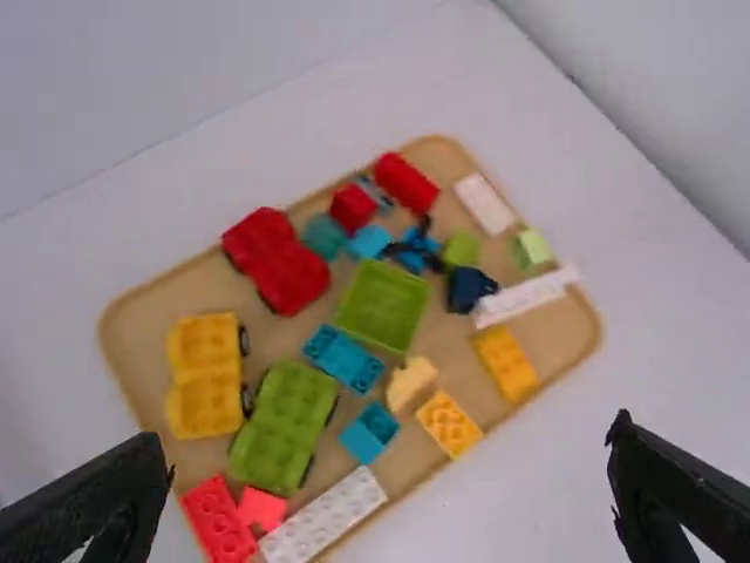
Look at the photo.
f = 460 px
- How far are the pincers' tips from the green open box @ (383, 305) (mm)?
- That's about 293 millimetres.
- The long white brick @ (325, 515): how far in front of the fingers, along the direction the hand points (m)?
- Roughly 0.161 metres ahead of the tips.
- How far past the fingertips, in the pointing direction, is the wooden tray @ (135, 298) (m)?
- Approximately 0.277 metres.
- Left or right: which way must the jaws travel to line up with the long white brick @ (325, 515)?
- I'm going with left.
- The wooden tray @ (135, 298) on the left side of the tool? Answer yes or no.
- Yes
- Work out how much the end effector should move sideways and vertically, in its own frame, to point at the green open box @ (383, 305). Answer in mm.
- It's 2 millimetres left and 113 millimetres down in the gripper's frame.
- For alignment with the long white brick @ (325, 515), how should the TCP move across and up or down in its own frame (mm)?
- You'd move 46 millimetres left and 232 millimetres down.
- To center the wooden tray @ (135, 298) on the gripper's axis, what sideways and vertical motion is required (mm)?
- In gripper coordinates, pointing the fingers straight at the wooden tray @ (135, 298) calls for a shift of 216 millimetres left and 109 millimetres down.
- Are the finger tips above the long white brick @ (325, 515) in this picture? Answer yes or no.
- Yes.
